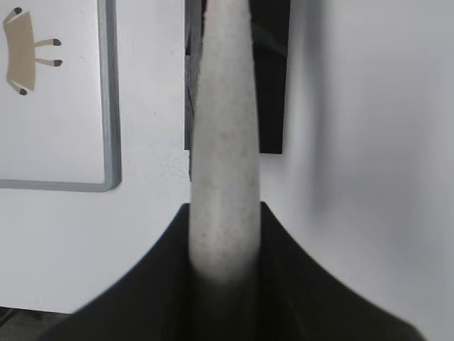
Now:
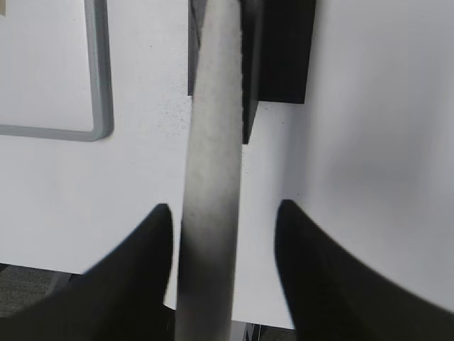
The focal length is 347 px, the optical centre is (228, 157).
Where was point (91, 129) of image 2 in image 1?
[101, 181]
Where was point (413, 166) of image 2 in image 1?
[377, 202]
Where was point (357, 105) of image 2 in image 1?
[325, 153]
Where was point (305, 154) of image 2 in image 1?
[285, 195]
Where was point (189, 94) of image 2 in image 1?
[185, 148]
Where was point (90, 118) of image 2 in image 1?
[101, 172]
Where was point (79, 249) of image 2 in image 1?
[87, 291]
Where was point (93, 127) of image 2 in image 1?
[103, 179]
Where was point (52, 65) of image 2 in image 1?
[71, 129]
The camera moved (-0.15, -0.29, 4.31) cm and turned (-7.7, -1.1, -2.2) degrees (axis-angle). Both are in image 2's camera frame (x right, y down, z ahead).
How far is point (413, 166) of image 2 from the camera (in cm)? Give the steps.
Match in image 1: (377, 202)
Lens distortion: small
Without the rotation = (377, 202) rotated by (7.7, 1.1, 2.2) degrees = (383, 161)
Disparity in x = 383 - 413 = -30 px
Pixels from centre = 383 - 228 = 155 px
Depth = (focal length * move right - pixels from centre * move ahead) / disparity = (347 * (-0.15) - 155 * 4.31) / (-30) = (-52.05 - 668.05) / (-30) = -720.1 / (-30) = 24.0 cm
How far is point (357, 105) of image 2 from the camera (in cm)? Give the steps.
Match in image 1: (325, 153)
Lens distortion: small
Without the rotation = (325, 153) rotated by (7.7, 1.1, 2.2) degrees = (334, 110)
Disparity in x = 334 - 357 = -23 px
Pixels from centre = 334 - 228 = 106 px
Depth = (focal length * move right - pixels from centre * move ahead) / disparity = (347 * (-0.15) - 106 * 4.31) / (-23) = (-52.05 - 456.86) / (-23) = -508.91 / (-23) = 22.1 cm
